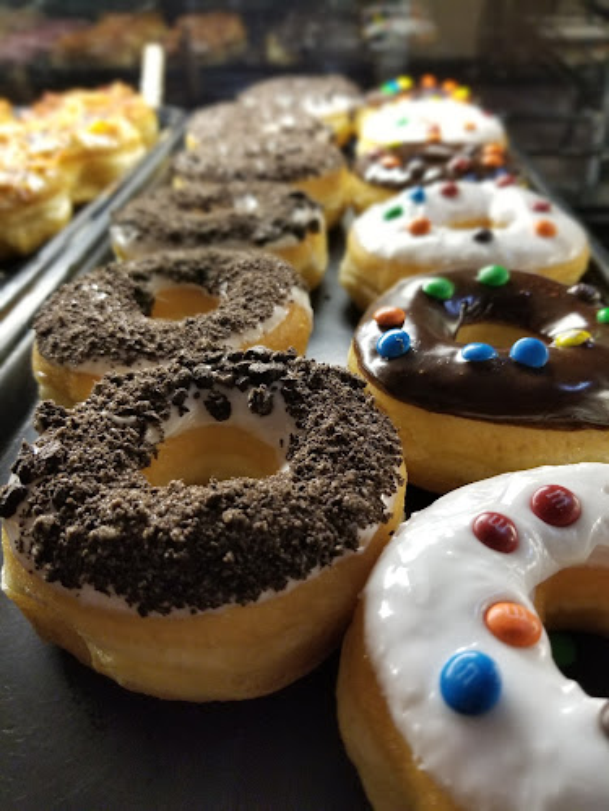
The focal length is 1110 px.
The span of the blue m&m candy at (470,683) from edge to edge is 1.4 cm.
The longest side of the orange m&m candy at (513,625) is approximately 1.3 cm.
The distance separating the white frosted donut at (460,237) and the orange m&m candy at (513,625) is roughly 17.7 cm.
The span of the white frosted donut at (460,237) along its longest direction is 8.2 cm.
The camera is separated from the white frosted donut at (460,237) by 38.5 cm.
